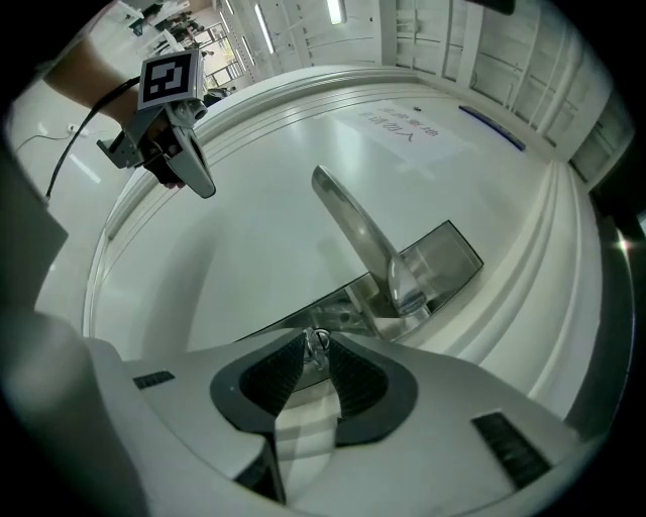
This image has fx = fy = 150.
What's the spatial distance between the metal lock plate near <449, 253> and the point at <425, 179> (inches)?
5.0 in

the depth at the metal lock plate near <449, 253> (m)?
0.140 m

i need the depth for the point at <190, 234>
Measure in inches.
8.9 in

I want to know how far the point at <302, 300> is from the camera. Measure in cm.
15.3 cm

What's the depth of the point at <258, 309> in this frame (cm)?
15.6 cm

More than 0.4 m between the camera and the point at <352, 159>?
no

